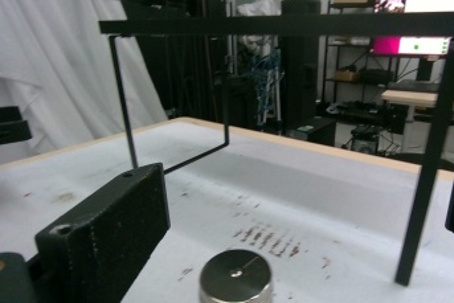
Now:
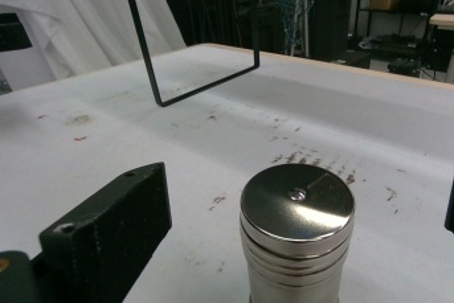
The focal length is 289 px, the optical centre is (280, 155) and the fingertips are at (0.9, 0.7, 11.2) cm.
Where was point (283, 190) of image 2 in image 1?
[227, 269]
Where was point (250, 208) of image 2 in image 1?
[205, 281]
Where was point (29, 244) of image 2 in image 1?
out of view
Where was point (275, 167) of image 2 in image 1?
[225, 252]
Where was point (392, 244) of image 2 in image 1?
out of view
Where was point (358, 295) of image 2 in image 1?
out of view
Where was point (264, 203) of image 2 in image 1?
[214, 278]
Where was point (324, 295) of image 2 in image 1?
out of view
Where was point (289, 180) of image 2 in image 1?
[232, 262]
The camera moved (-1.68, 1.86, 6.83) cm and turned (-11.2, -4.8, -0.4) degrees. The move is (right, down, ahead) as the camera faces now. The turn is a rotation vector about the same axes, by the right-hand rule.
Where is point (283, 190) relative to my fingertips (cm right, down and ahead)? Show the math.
In image 1: (227, 269)
Lens distortion: small
Corrected for the turn = (227, 269) rotated by (11.2, 4.8, 0.4) degrees = (253, 206)
Disparity in x = 253 - 283 = -30 px
Pixels from centre = 253 - 280 = -27 px
Depth = (focal length * move right - pixels from centre * move ahead) / disparity = (289 * (-1.68) - (-27) * 6.83) / (-30) = (-485.52 - (-184.41)) / (-30) = -301.11 / (-30) = 10.0 cm
Right of the camera = (x - centre x) * depth / focal length = (283 - 280) * 10.0 / 289 = 0.1 cm
Down from the camera = (y - centre y) * depth / focal length = (190 - 155) * 10.0 / 289 = 1.2 cm
From the fingertips = (right, down, depth) - fingertips = (0.1, 1.2, 10.0) - (0.9, 0.7, 11.2) = (-0.8, 0.5, -1.2) cm
Between the fingers? yes
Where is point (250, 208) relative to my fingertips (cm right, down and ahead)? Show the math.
In image 1: (205, 281)
Lens distortion: small, but the shift is too small to rely on once the turn is undone
Depth ≈ 9.7 cm
Right of the camera = (x - centre x) * depth / focal length = (250 - 280) * 9.7 / 289 = -1.0 cm
Down from the camera = (y - centre y) * depth / focal length = (208 - 155) * 9.7 / 289 = 1.8 cm
From the fingertips = (right, down, depth) - fingertips = (-1.0, 1.8, 9.7) - (0.9, 0.7, 11.2) = (-1.9, 1.1, -1.5) cm
Between the fingers? yes
